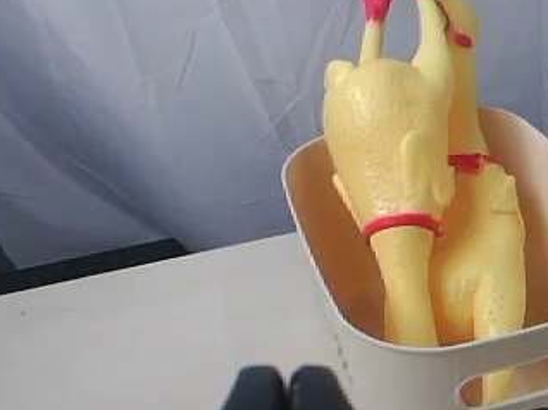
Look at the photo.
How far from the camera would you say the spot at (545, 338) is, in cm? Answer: 42.2
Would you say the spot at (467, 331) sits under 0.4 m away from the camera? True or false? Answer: False.
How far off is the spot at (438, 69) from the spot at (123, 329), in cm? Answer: 33.3
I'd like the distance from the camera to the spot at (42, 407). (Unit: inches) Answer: 25.2
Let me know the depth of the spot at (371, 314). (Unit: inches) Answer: 25.5
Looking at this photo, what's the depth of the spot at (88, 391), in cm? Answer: 64.4
